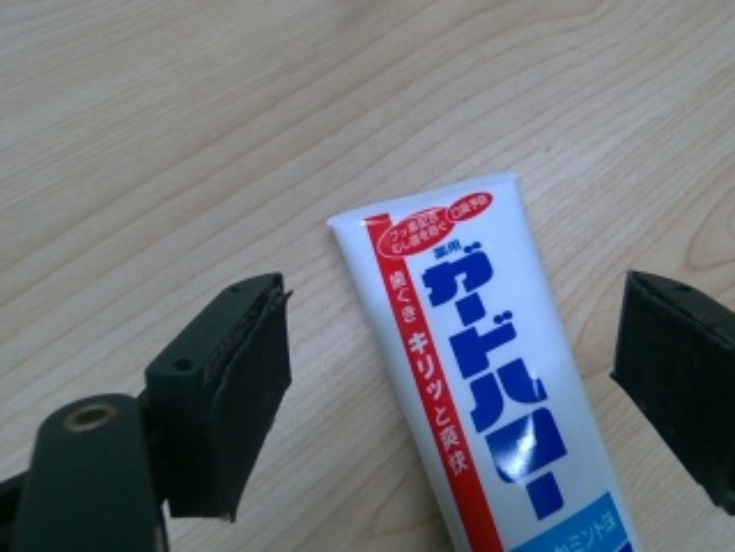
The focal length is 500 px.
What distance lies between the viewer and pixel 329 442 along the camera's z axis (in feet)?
0.477

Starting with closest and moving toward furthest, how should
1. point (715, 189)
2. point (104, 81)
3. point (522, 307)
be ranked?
point (522, 307)
point (715, 189)
point (104, 81)

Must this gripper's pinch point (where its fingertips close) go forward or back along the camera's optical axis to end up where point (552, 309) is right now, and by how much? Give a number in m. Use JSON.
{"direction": "forward", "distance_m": 0.026}

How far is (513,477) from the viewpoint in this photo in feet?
0.385

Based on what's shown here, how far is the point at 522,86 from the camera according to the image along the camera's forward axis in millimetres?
174

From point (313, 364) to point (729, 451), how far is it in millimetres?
108

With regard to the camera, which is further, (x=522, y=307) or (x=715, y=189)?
(x=715, y=189)

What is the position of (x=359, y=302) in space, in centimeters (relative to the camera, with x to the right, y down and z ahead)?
(-0.2, 0.8, 15.6)

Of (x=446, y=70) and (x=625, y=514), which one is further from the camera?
(x=446, y=70)

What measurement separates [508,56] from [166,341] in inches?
5.98

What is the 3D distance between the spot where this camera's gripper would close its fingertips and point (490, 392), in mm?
29

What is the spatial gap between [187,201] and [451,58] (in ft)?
0.345

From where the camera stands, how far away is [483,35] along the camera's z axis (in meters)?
0.181

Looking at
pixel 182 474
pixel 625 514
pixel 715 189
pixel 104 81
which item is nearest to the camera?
pixel 182 474

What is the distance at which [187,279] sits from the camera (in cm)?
16.2

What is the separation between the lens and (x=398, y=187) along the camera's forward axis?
0.545 feet

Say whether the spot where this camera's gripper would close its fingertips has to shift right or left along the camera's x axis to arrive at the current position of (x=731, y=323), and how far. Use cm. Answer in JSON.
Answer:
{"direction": "right", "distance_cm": 3.9}

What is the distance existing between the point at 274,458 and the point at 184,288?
60 mm

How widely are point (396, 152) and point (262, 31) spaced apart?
2.76 inches

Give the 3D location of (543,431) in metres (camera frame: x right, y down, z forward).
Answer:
(0.044, 0.039, 0.121)

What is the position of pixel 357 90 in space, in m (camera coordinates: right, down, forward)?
(-0.003, -0.065, 0.177)

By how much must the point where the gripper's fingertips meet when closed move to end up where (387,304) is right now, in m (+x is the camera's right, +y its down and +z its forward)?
(-0.012, 0.001, 0.028)

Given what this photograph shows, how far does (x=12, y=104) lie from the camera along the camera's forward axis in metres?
0.183

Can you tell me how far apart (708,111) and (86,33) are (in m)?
0.227

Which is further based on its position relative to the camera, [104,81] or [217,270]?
[104,81]

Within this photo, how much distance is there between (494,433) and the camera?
0.400ft

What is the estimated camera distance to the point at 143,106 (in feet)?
0.590
